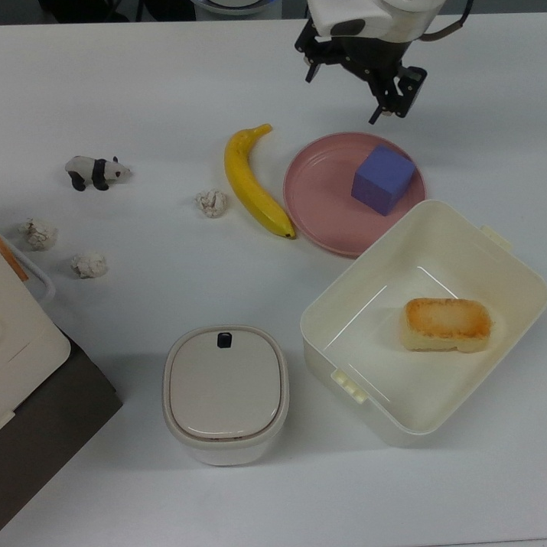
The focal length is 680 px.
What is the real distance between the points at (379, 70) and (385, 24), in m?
0.108
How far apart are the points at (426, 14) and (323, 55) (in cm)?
16.5
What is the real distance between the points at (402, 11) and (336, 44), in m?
0.137
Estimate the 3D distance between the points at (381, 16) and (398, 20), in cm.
1.7
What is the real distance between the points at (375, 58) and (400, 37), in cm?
4.7
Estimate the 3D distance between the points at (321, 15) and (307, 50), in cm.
16.1
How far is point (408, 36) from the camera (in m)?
0.657
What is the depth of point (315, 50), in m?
0.786
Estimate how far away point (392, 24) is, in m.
0.636
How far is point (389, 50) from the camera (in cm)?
68.7
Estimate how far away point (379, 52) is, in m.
0.689
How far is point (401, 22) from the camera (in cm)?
63.3
